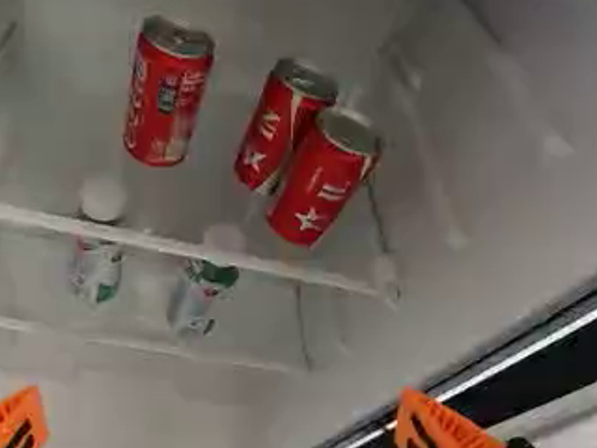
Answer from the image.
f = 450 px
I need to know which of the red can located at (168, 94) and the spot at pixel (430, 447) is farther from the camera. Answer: red can located at (168, 94)
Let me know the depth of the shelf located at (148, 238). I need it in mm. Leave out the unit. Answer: 339
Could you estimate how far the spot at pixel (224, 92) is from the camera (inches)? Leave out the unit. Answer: 21.6
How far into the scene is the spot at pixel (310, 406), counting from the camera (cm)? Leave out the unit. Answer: 49.9
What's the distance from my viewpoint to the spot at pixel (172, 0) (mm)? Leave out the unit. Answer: 483
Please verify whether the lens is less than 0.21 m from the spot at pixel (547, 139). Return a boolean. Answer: False
